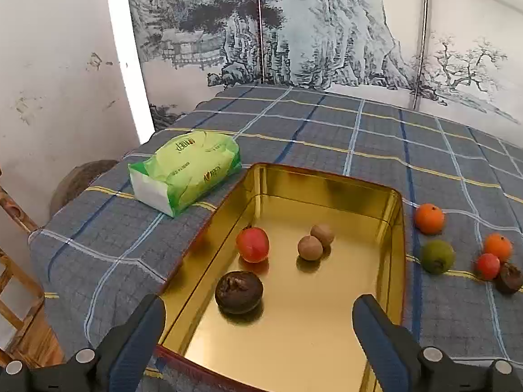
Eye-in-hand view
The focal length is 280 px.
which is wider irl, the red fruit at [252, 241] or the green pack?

The green pack

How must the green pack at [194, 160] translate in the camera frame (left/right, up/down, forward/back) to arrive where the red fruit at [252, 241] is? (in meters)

Right by 0.074 meters, then down by 0.096 meters, then back by 0.075 meters

